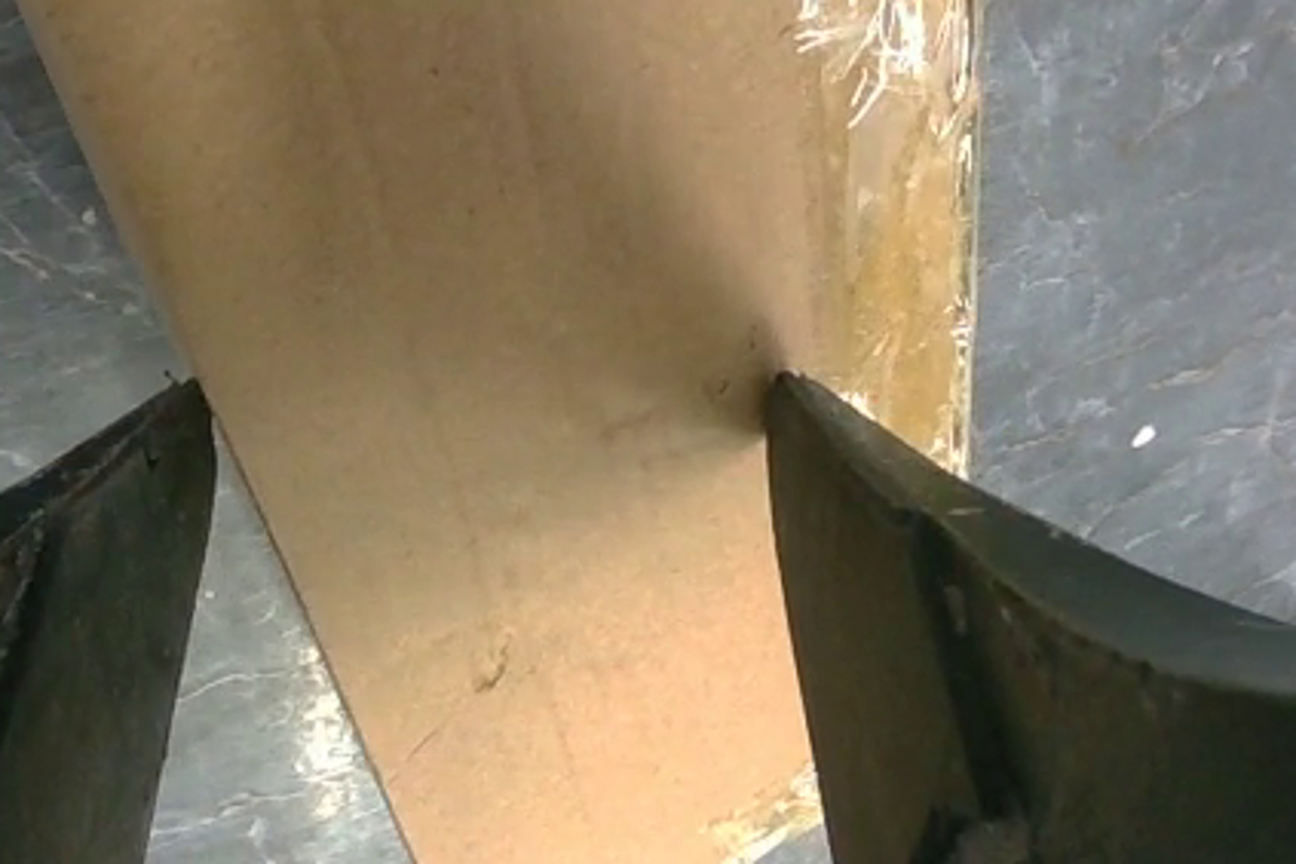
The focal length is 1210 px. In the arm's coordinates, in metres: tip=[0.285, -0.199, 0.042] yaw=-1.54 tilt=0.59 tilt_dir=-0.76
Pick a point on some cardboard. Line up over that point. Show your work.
Cardboard: pixel (497, 4)
Going straight down, the gripper lands at: (487, 417)
Error right in the image ≈ -0.005 m
Error up in the image ≈ 0.057 m
Image right, in the arm's axes = (cos(yaw), sin(yaw)) = (cos(-1.54), sin(-1.54)) = (0.031, -1.000)
Image up, in the arm's axes = (-sin(yaw), cos(yaw)) = (1.000, 0.031)
Move = error right · image right + error up · image up = -0.005 · (0.031, -1.000) + 0.057 · (1.000, 0.031) = (0.057, 0.007) m
Target = tip + move = (0.285, -0.199) + (0.057, 0.007) = (0.342, -0.192) m
Distance to move = √(0.057² + 0.007²) = 0.057 m
Lined up already (within 0.02 m)? 0.057 ≥ 0.02, so no
